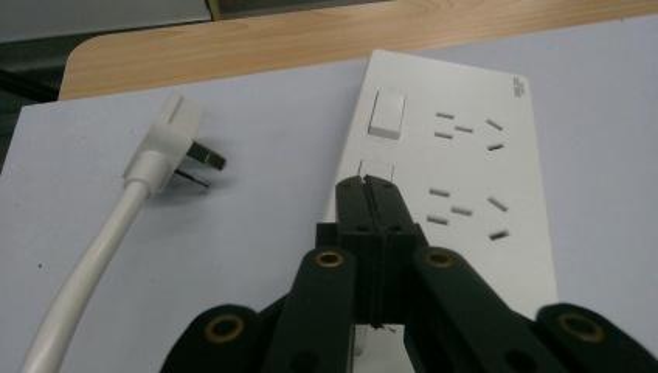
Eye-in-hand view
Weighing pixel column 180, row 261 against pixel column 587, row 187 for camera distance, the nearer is pixel column 180, row 261.
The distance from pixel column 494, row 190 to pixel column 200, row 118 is 12.9 cm.
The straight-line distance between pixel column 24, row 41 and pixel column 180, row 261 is 154.1 cm.
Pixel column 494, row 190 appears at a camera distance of 13.7 cm.
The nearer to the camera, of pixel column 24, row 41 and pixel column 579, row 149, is pixel column 579, row 149.
